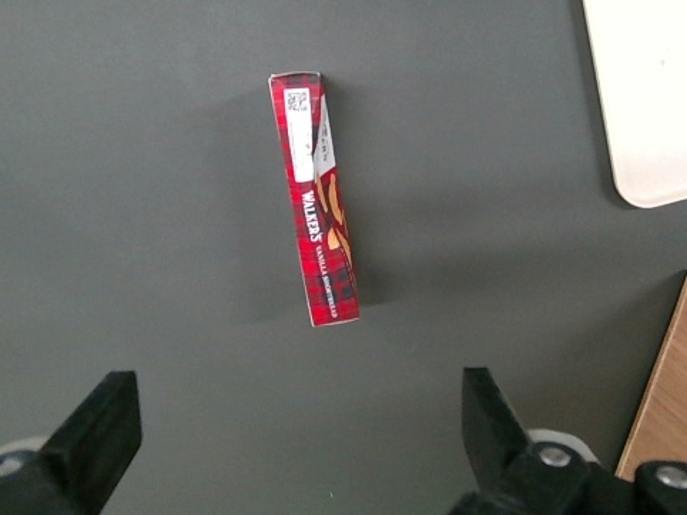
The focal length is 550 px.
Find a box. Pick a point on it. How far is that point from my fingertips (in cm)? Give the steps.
Where the fingertips would meet: at (296, 373), depth ≈ 16.3 cm
Box: at (314, 197), depth ≈ 43.7 cm
Forward = object depth - fingertip depth = 43.7 - 16.3 = 27.4 cm
Right of the fingertips ≈ -0.6 cm
Down from the fingertips ≈ -5.1 cm
Total distance = √(forward² + right² + down²) = √(27.4² + (-0.6)² + (-5.1)²) = 27.9 cm
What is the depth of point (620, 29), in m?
0.52
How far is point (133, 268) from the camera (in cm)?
56.2
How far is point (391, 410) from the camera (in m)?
0.59
